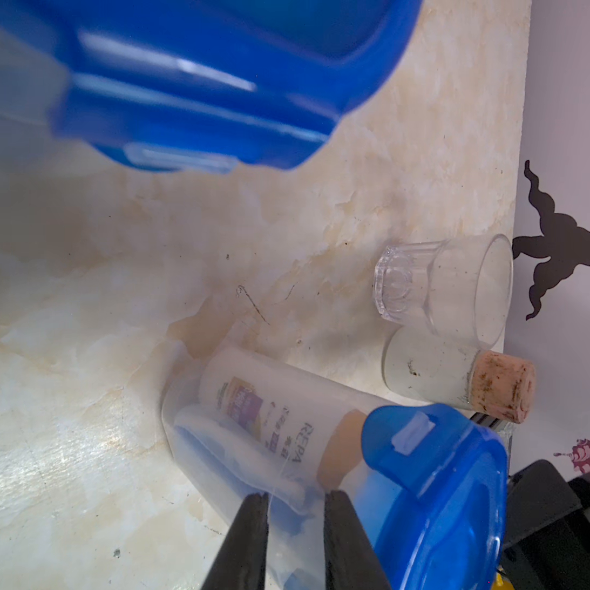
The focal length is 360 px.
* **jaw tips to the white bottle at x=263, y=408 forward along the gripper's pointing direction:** 2.3 inches
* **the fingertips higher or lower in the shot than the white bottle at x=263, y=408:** lower
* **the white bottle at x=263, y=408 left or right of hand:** left
